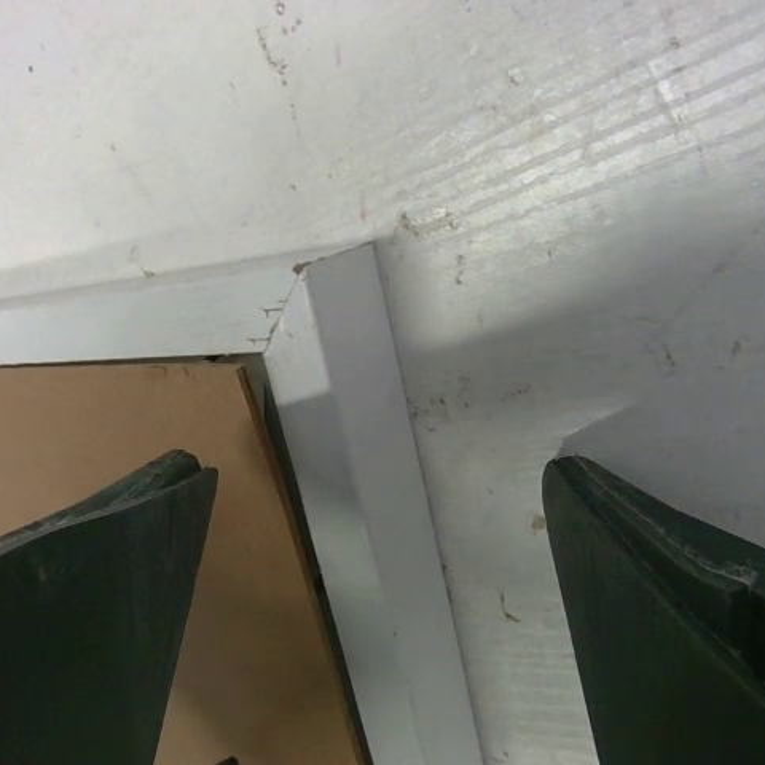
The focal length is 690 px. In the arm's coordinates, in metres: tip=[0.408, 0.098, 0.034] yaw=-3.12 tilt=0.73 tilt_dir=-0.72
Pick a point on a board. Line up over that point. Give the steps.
Board: at (35, 431)
Spot straight below the gripper: (419, 432)
Offset right in the image ≈ -0.135 m
Offset up in the image ≈ -0.030 m
Image right, in the arm's axes = (cos(yaw), sin(yaw)) = (cos(-3.12), sin(-3.12)) = (-1.000, -0.022)
Image up, in the arm's axes = (-sin(yaw), cos(yaw)) = (0.022, -1.000)
Move = offset right × image right + offset up × image up = -0.135 × (-1.000, -0.022) + (-0.030) × (0.022, -1.000) = (0.134, 0.033) m
New position = tip + move = (0.408, 0.098) + (0.134, 0.033) = (0.542, 0.131) m
Distance to move = √(0.134² + 0.033²) = 0.138 m
Lined up already (within 0.02 m)? 0.138 ≥ 0.02, so no
